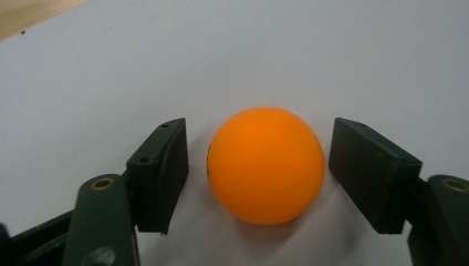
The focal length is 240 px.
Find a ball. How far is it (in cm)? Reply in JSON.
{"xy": [266, 164], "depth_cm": 7.0}
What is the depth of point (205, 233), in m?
0.09
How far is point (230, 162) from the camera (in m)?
0.07
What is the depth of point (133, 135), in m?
0.11
